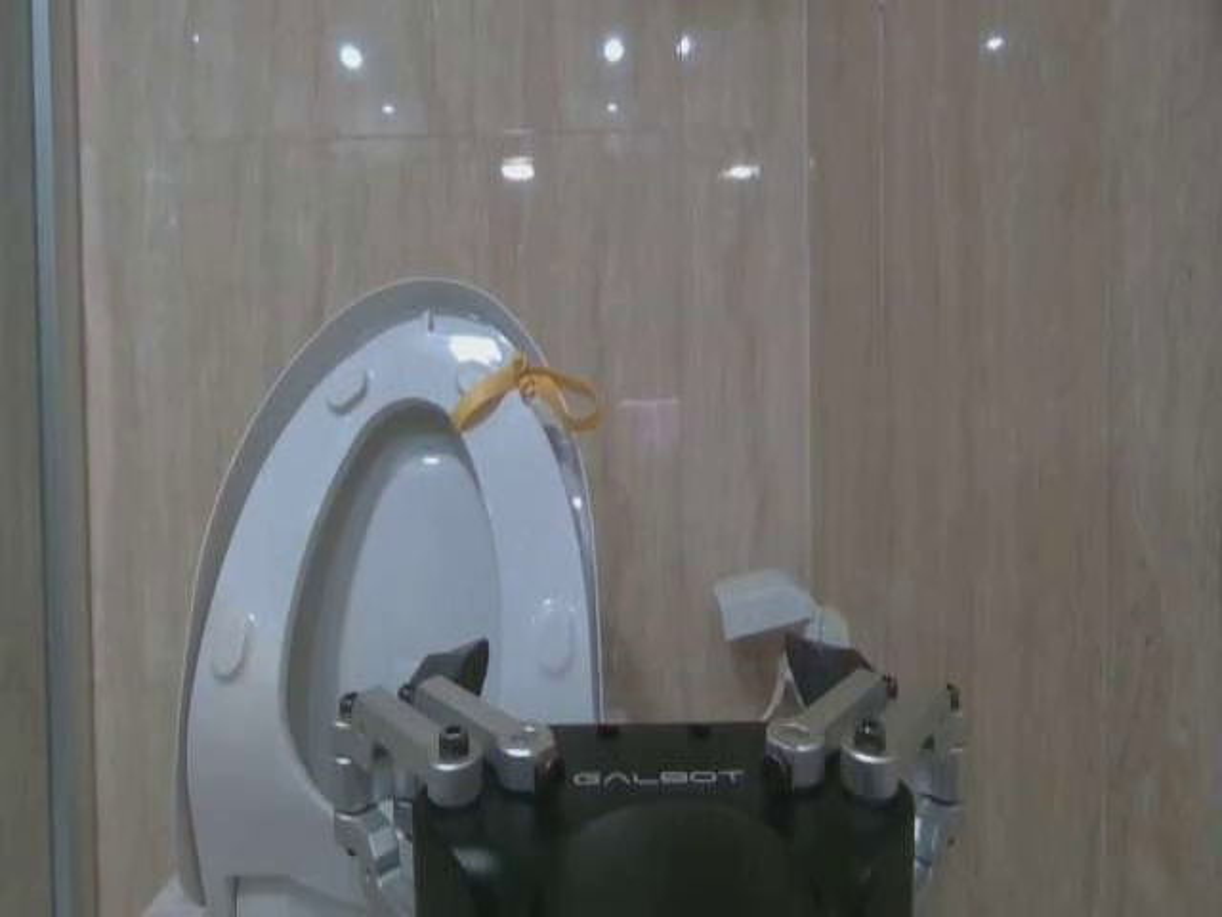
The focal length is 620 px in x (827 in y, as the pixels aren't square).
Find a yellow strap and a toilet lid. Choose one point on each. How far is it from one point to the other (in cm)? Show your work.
Yellow strap: pixel (545, 383), depth ≈ 61.2 cm
Toilet lid: pixel (388, 535), depth ≈ 64.3 cm
Gap across the image ≈ 20.4 cm
Depth gap = 64.3 − 61.2 = 3.1 cm
Straight-line distance = √(gap across the image² + depth gap²) = √(20.4² + 3.1²) = 20.6 cm
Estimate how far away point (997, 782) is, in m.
0.451
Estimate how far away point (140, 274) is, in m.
0.908
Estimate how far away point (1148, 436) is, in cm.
32.2
